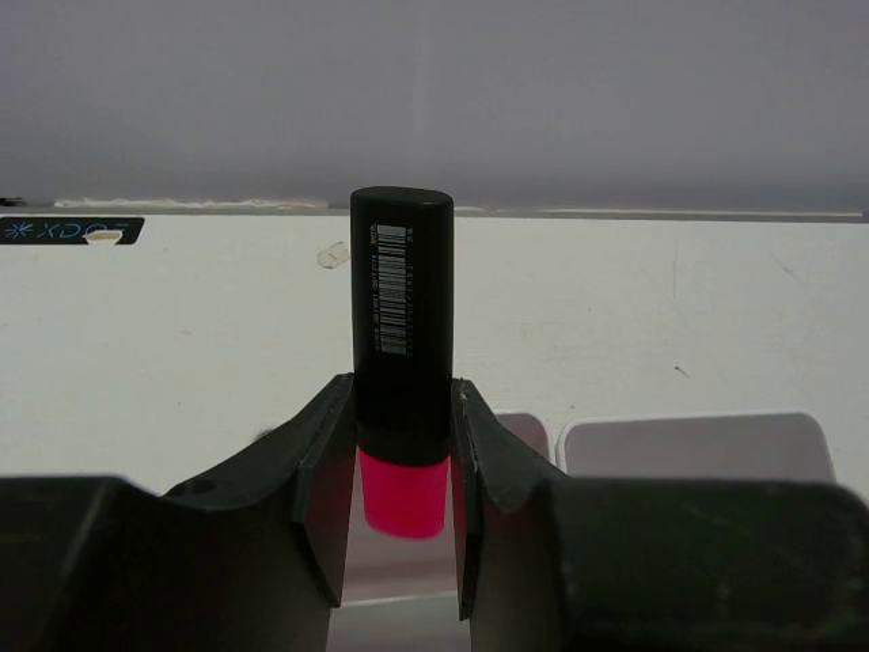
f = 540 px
width (the black-and-pink marker): 1 inch
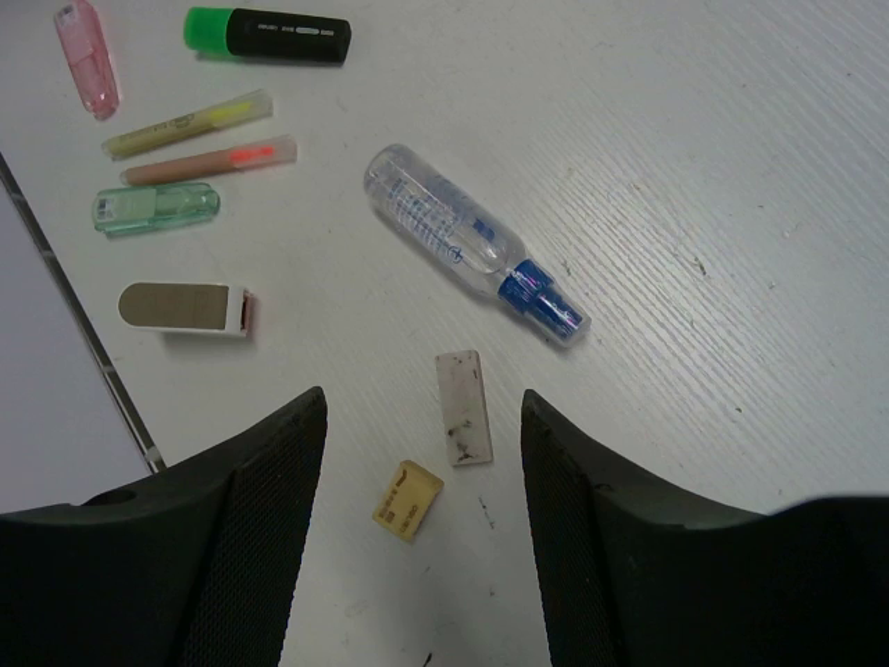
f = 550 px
width (the green highlighter): 1 inch
